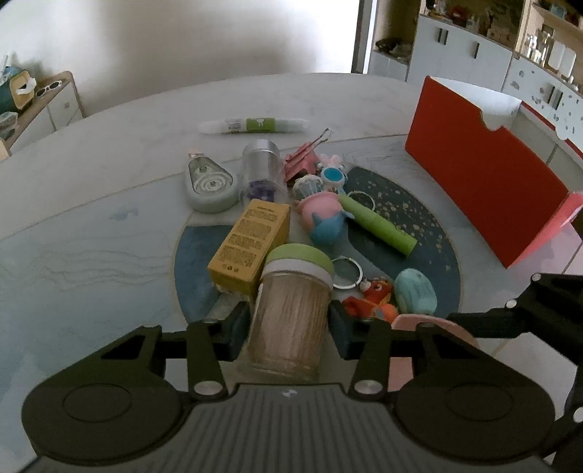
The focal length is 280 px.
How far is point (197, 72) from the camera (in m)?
0.890
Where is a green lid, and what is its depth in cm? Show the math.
Position in the image: (308, 253)
Edges: (270, 251), (331, 262)
Size in the image = sqrt((331 - 270)^2 + (262 - 251)^2) = 62 px
True size: about 3.5 cm
Distance = focal length * true size / size in the image = 280 * 3.5 / 62 = 15.8 cm
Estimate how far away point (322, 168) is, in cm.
25.2
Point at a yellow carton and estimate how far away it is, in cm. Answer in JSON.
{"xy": [262, 229], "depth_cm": 18.2}
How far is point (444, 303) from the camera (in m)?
0.184
